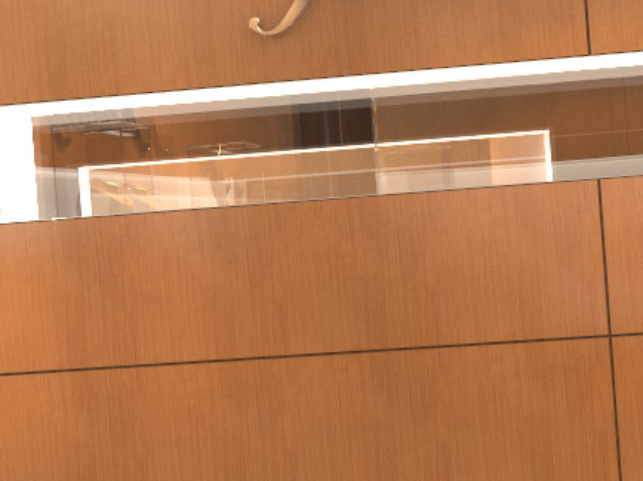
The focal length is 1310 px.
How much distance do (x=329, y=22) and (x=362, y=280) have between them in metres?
0.86

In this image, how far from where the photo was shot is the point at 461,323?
4.35m

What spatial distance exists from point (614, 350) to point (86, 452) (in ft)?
5.88

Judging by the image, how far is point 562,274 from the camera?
4334 millimetres

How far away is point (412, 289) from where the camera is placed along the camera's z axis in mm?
4366

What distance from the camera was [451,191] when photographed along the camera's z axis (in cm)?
436

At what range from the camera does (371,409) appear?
14.4 ft

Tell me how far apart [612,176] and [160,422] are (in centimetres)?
171

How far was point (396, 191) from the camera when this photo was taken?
4373 mm

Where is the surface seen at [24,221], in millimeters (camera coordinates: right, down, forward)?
(-1014, -66, 4451)

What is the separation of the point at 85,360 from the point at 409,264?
3.76 feet

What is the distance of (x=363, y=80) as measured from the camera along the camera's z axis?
14.4ft

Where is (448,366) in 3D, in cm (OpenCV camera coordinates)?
(42, 42, 436)

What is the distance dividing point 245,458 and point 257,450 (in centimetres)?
5

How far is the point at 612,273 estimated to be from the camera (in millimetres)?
4322

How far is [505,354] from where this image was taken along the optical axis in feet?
14.3

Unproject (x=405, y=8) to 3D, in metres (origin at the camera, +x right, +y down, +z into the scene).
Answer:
(0.28, -0.77, 4.36)

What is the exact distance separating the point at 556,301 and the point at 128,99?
5.18 ft
